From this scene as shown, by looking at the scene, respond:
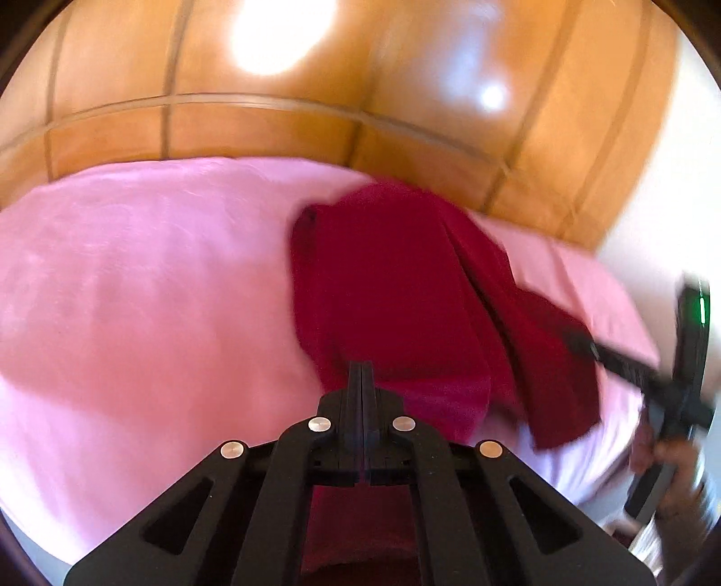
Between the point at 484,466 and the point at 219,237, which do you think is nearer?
the point at 484,466

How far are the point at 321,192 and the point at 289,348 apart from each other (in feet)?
1.021

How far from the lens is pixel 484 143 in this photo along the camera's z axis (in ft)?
1.694

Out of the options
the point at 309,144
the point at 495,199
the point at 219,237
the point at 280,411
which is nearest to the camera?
the point at 280,411

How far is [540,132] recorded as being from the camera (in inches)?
19.23

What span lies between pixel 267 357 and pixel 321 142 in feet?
1.425

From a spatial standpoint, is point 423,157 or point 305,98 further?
point 423,157

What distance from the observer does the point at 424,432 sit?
6.9cm

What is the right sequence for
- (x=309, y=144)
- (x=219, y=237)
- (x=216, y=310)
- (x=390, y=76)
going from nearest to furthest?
(x=216, y=310) → (x=219, y=237) → (x=390, y=76) → (x=309, y=144)

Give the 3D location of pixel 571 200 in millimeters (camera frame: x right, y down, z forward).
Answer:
(673, -321, 670)

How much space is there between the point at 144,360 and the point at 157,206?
24.6cm

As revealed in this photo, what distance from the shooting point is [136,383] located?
0.175 m

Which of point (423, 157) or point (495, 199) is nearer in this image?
point (423, 157)

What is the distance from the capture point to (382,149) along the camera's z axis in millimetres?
511

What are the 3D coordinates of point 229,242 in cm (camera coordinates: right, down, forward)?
(-16.1, -7.1, 30.9)

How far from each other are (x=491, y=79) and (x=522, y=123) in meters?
0.142

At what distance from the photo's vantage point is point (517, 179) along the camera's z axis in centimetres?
59.8

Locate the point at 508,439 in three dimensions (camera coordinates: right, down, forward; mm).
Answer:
(139, 131, 214)

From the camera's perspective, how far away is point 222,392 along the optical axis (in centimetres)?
19.9

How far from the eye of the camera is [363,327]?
0.236m

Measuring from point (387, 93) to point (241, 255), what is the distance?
40.4 centimetres

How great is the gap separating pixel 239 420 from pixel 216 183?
365mm

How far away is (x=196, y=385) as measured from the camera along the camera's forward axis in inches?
7.75
